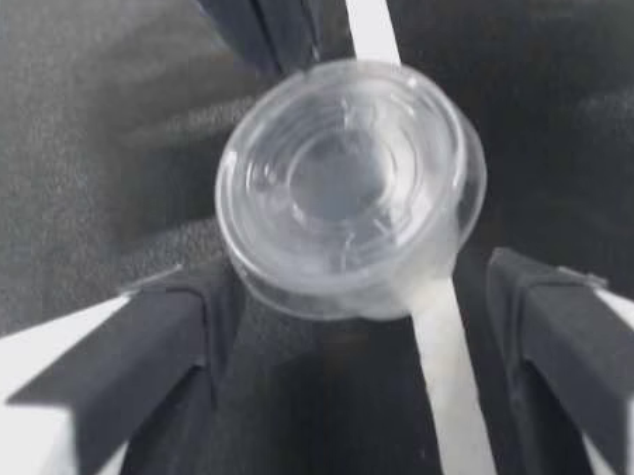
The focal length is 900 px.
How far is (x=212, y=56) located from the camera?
202mm

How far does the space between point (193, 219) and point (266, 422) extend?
0.047 m

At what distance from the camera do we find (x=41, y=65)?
21.8 cm

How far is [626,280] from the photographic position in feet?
0.487

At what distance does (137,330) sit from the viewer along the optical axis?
0.292ft

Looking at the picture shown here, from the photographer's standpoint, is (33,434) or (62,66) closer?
(33,434)

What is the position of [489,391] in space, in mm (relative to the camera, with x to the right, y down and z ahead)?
(28, 25, 146)

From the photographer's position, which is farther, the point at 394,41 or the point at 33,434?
the point at 394,41

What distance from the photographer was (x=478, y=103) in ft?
0.574

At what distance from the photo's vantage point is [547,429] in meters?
0.099

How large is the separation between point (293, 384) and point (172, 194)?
0.052m

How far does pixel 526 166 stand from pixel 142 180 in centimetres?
8.0

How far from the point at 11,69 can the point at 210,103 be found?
58 mm

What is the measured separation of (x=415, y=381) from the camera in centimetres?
15.2

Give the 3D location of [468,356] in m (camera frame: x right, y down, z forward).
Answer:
(0.026, 0.020, 0.150)

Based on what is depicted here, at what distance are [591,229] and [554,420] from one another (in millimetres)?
65

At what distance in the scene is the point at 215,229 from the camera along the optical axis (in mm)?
179

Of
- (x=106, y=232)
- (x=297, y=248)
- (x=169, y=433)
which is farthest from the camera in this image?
(x=106, y=232)

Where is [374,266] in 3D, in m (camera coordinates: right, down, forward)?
(0.008, 0.004, 0.129)

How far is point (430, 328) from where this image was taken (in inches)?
6.12

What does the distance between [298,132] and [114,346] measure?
6.4 cm

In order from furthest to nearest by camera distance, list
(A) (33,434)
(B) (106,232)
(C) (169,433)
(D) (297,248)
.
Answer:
(B) (106,232) > (D) (297,248) > (C) (169,433) > (A) (33,434)

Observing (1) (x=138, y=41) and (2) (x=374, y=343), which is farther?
(1) (x=138, y=41)
